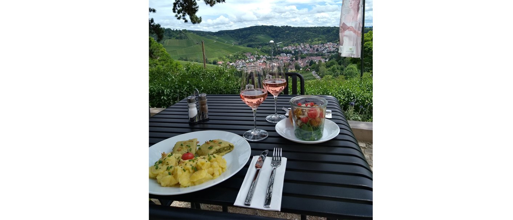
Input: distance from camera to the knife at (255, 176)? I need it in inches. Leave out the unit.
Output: 29.7
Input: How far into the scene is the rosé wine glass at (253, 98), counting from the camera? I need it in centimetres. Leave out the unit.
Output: 103.3
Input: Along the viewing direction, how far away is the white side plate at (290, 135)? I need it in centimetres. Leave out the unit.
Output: 102.3
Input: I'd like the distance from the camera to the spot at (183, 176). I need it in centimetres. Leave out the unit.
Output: 72.1
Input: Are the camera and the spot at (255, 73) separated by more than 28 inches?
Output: yes
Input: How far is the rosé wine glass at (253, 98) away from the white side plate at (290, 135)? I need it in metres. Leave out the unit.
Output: 0.172
